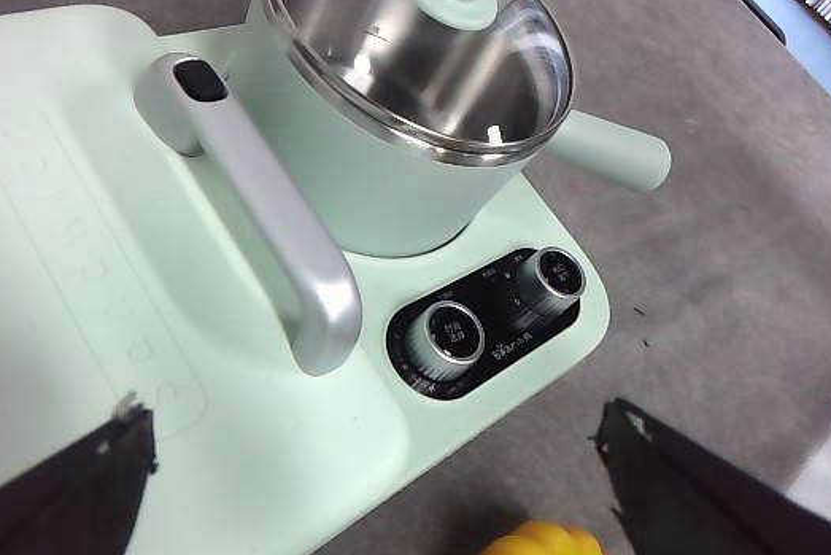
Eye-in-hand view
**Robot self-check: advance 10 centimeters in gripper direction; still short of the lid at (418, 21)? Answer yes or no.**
yes

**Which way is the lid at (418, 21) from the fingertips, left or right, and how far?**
1.6 centimeters to the right

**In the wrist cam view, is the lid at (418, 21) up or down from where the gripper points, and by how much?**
5.5 centimeters up

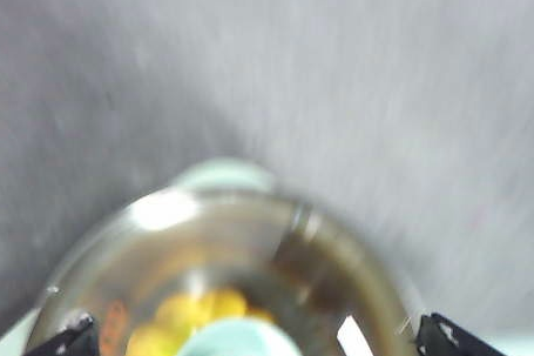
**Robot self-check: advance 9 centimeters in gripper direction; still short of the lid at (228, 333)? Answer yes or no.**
no

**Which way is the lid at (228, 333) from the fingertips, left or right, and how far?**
1.3 centimeters to the left

